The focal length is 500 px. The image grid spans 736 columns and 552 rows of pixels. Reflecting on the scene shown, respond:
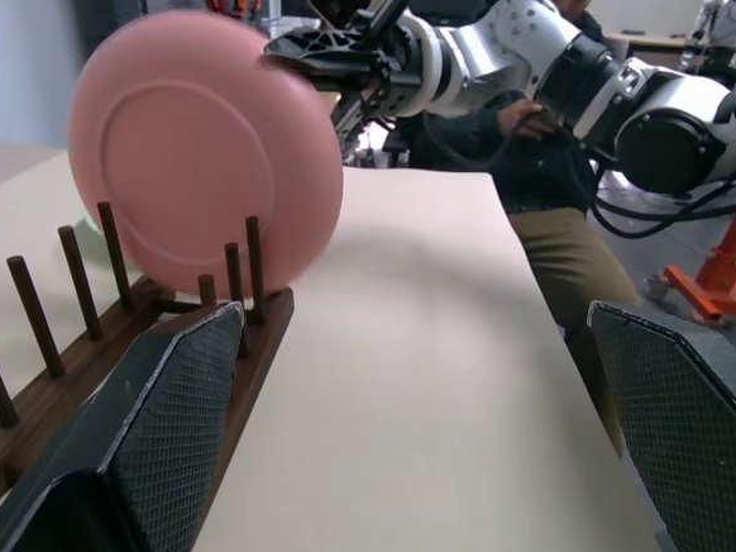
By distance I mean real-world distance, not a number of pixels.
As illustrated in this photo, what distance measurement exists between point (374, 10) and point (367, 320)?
223 mm

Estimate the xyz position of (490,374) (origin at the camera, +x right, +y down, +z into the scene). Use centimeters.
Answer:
(8.2, 6.6, 33.4)

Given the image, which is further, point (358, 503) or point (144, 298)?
point (144, 298)

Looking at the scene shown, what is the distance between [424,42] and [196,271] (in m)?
0.233

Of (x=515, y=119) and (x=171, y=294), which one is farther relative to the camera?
(x=515, y=119)

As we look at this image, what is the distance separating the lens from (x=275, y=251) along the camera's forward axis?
0.330 m

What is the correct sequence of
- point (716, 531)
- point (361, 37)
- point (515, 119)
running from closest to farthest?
point (716, 531) → point (361, 37) → point (515, 119)

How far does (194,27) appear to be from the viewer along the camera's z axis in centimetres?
27.5

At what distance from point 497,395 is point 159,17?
30.0 centimetres

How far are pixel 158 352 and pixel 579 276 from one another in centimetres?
101.1

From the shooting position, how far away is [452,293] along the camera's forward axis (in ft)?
1.387

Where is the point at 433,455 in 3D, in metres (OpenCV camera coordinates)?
(0.036, 0.098, 0.272)

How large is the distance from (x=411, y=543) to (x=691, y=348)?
19.1 centimetres

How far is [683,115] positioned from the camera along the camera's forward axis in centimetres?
33.0

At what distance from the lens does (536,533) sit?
233mm

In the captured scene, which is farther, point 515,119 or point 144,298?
point 515,119

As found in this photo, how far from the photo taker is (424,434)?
0.285 m

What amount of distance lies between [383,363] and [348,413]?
52 millimetres

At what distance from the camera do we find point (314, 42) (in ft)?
1.008

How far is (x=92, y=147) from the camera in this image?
310 millimetres

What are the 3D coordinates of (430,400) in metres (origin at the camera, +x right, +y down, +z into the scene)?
(0.039, 0.078, 0.309)

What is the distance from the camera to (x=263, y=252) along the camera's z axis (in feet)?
1.084

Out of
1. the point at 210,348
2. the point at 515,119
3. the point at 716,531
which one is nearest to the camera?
the point at 716,531
